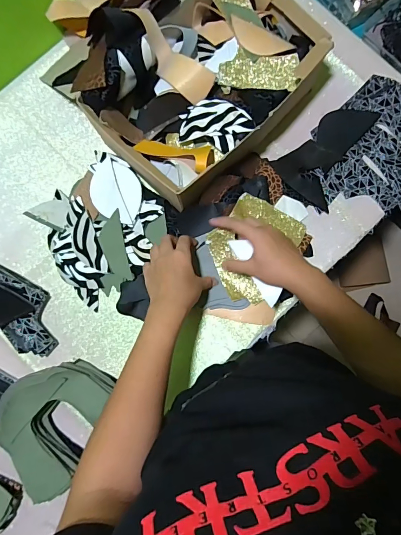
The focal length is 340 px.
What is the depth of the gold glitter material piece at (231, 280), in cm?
51.9
